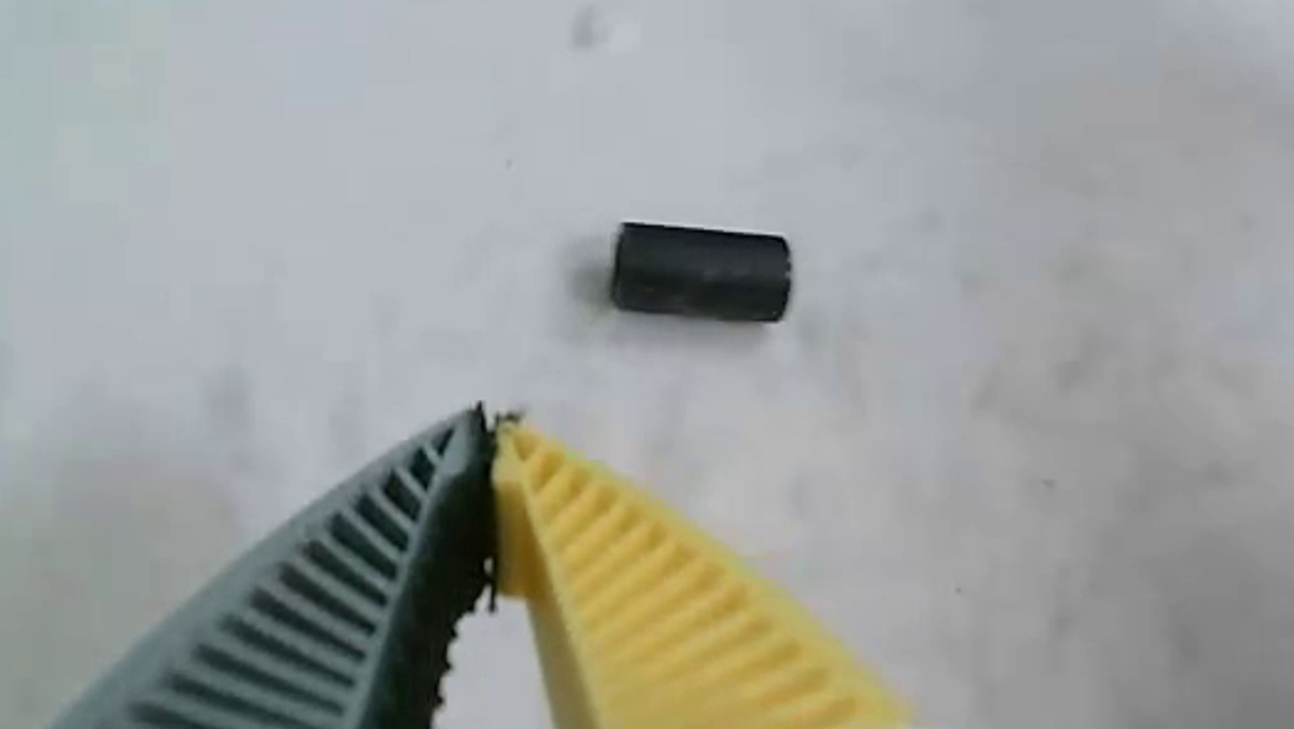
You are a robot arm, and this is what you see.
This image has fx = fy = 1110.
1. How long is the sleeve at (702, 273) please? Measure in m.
0.037 m or so.
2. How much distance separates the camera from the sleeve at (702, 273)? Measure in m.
The camera is 0.229 m from the sleeve at (702, 273).
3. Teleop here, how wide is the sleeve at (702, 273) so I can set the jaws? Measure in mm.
Close to 19 mm.
